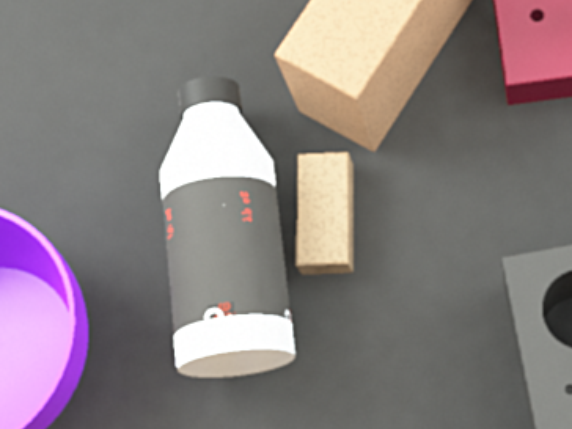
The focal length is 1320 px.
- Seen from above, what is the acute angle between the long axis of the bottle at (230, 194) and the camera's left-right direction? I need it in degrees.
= 84
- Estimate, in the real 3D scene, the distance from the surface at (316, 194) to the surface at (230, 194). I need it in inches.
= 2
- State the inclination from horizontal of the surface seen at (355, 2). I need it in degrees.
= 0
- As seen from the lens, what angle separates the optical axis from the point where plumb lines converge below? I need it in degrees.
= 20
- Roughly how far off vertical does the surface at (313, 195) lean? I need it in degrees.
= 90
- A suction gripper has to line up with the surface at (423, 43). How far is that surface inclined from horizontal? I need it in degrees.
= 90
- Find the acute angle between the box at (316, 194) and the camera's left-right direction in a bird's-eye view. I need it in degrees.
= 89
